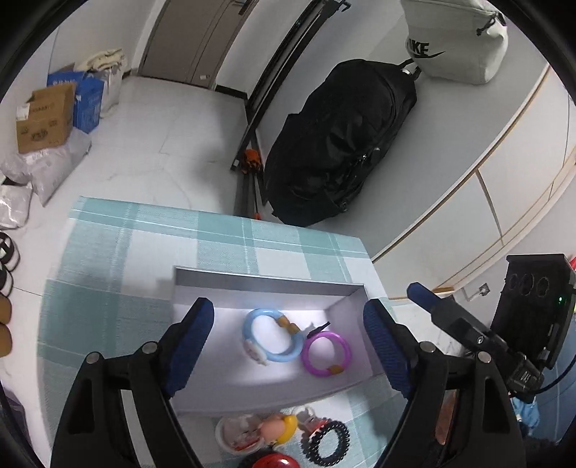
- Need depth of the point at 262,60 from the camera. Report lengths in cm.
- 160.3 cm
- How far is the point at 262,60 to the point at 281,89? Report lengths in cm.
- 111.2 cm
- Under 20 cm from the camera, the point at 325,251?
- no
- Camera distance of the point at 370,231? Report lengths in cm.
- 47.7 cm
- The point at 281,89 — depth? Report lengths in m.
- 1.030 m
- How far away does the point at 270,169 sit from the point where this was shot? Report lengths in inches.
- 22.7 in
